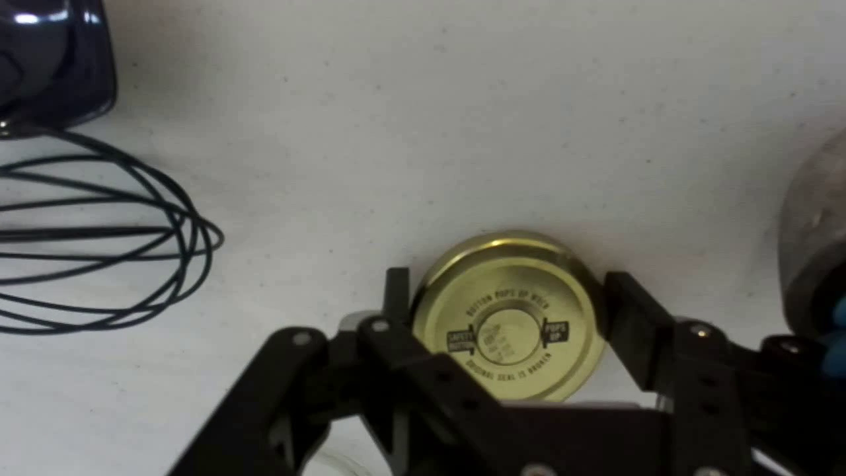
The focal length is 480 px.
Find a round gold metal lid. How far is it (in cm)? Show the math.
Pixel: (506, 306)
Endpoints: (441, 259), (594, 367)
Apparent size = sqrt((594 - 441)**2 + (367 - 259)**2) = 187 px
Real size ~ 6.3 cm
Distance from the camera = focal length * real size / apparent size = 480 * 6.3 / 187 = 16.2 cm
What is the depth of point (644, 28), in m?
0.14
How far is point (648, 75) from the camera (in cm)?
14.6
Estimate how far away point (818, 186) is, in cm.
13.8
